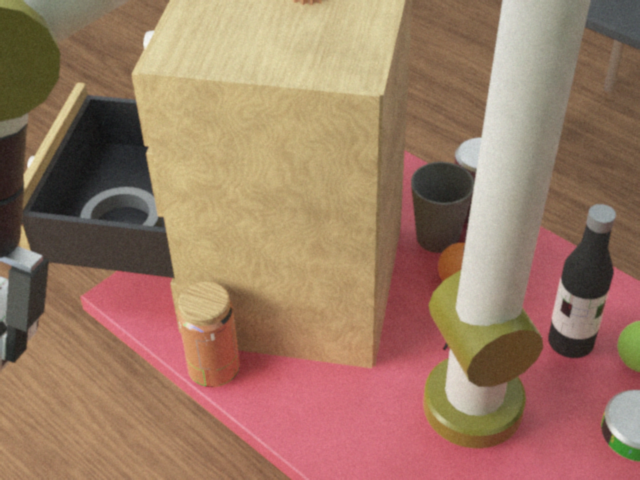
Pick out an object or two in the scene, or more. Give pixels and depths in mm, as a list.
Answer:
- cup (437, 217): 1390 mm

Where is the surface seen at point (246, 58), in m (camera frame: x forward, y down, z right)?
(1.051, -0.187, -0.076)

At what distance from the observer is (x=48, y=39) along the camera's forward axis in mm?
684

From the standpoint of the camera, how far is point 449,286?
1.145 metres

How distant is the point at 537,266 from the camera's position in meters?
1.430

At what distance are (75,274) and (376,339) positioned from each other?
3.833 ft

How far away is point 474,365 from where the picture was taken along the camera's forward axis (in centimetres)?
110.5

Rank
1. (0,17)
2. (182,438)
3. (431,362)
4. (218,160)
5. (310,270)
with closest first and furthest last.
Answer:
1. (0,17)
2. (218,160)
3. (310,270)
4. (431,362)
5. (182,438)

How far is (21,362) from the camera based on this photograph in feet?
6.899

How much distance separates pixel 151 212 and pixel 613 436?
0.634 m

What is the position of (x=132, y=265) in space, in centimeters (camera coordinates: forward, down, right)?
(127.1, 3.2, -23.3)

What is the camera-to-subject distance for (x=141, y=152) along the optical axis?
4.725 feet

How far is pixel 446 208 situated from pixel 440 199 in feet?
0.302

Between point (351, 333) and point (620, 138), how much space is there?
60.03 inches

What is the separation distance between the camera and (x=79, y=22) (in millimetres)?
703

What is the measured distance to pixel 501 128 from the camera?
3.018 ft

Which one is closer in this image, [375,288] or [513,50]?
[513,50]
